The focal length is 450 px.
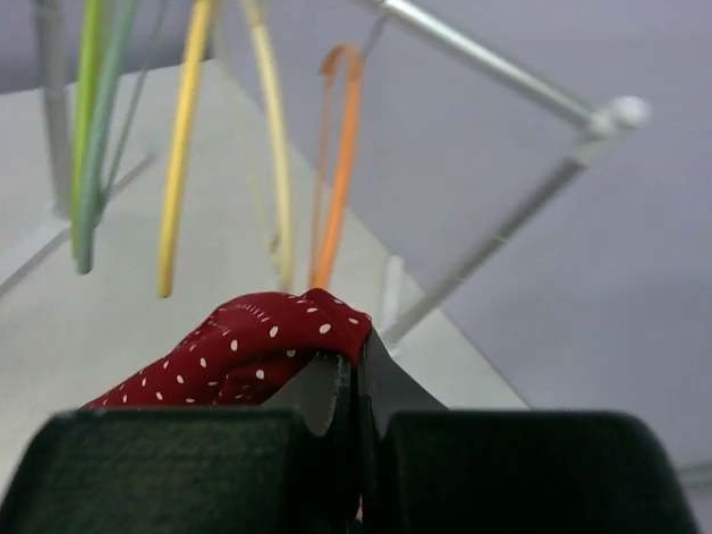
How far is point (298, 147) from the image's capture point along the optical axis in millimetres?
914

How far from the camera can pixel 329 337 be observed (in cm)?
11.3

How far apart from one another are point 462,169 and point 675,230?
29.6 centimetres

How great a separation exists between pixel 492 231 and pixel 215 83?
752 mm

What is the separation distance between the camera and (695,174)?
1.654 feet

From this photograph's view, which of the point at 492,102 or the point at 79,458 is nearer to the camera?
the point at 79,458

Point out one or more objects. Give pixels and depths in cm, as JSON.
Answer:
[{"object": "red fabric", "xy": [254, 352], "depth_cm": 11.8}]

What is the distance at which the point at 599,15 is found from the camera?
495mm

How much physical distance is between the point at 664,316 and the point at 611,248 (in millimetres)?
118

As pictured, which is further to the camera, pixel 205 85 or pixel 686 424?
pixel 205 85

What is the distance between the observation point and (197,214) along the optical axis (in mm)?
772

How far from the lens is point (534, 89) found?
1.156ft

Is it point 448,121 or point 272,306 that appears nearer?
point 272,306

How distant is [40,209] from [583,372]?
2.905 feet

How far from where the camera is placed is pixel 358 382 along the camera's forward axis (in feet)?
0.305

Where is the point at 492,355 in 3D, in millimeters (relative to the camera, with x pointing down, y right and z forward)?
(166, 257, 829)

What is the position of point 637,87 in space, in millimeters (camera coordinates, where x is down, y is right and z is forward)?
(-205, 323, 502)

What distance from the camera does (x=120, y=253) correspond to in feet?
2.226
